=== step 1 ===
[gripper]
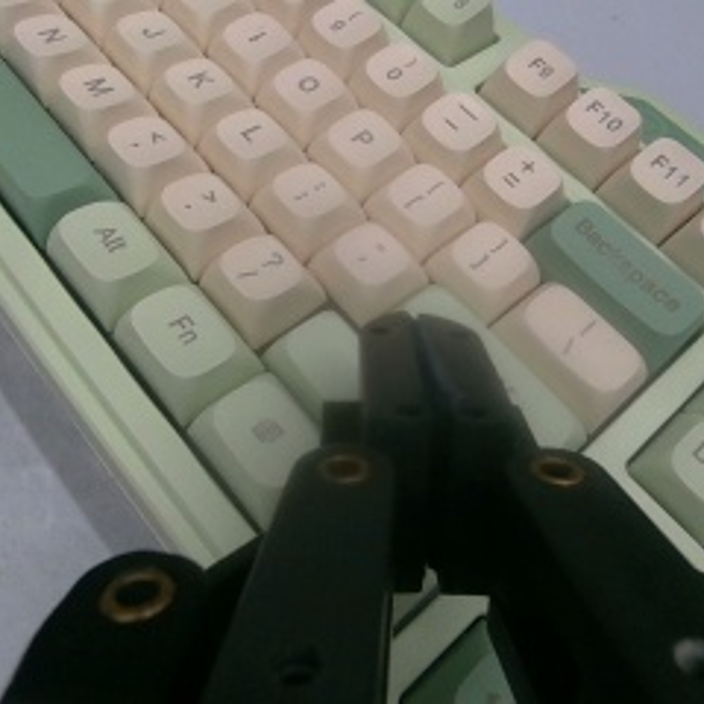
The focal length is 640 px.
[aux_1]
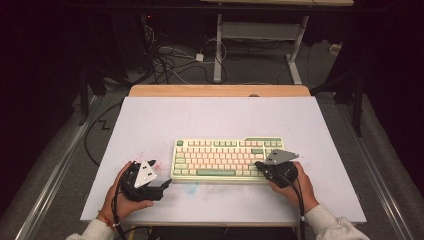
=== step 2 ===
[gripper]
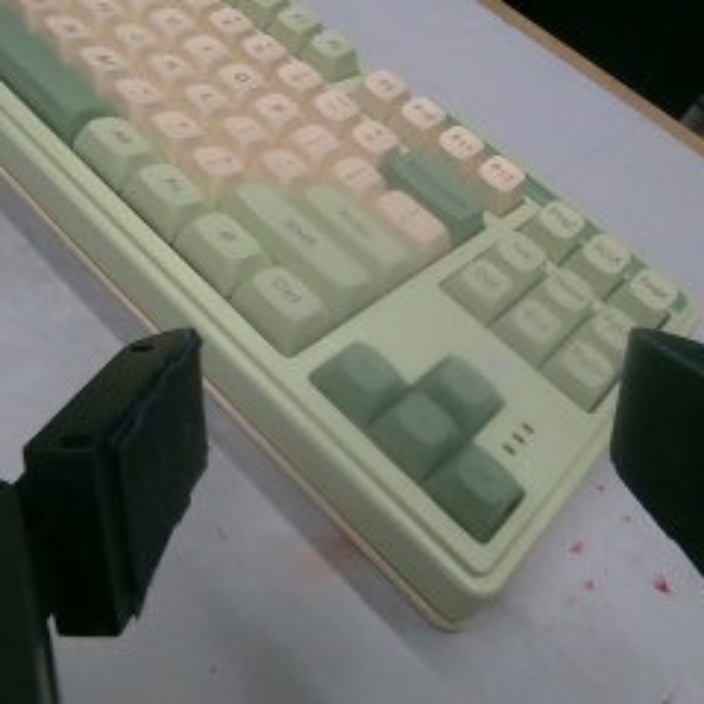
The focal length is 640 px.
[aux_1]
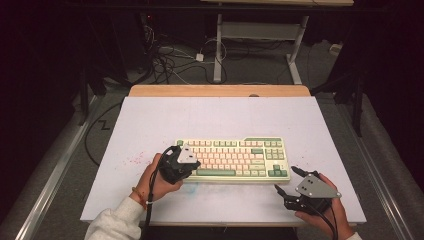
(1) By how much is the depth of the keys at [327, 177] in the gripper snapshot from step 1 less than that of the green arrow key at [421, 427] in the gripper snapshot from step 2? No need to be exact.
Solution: 22 millimeters.
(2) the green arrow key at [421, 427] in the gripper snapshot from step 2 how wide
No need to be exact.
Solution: Approx. 17 millimeters.
